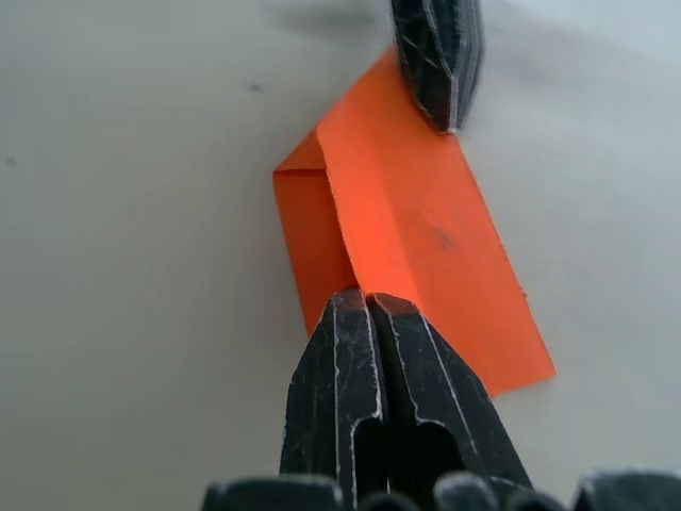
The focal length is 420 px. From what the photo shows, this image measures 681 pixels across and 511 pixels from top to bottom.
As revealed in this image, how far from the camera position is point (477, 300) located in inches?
4.96

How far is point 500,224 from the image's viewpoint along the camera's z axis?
14.4cm

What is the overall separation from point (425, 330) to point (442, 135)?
0.305 feet

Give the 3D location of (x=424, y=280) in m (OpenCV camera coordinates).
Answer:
(0.025, 0.008, 0.126)

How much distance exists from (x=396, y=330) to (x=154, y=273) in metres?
0.065

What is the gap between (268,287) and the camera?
11.1cm

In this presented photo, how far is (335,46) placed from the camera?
15.8 cm

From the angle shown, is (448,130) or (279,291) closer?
(279,291)

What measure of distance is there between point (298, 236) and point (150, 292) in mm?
41

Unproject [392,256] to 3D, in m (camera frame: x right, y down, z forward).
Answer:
(0.015, 0.001, 0.124)

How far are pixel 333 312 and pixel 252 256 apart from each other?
4.0cm

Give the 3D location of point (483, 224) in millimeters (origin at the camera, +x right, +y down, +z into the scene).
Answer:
(48, -10, 141)

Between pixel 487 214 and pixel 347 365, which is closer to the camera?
pixel 347 365

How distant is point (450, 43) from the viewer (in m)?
0.134

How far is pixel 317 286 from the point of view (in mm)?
112

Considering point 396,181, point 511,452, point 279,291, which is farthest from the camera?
point 396,181

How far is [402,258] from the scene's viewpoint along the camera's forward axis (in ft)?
0.416

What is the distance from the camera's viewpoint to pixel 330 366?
6.6 cm

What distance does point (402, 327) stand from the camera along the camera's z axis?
7.5 cm

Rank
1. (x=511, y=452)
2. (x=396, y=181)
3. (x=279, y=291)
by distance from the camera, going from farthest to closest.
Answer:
(x=396, y=181)
(x=279, y=291)
(x=511, y=452)

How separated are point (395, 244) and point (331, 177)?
2.8cm

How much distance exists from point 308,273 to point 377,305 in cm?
3.1

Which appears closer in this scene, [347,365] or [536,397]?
[347,365]
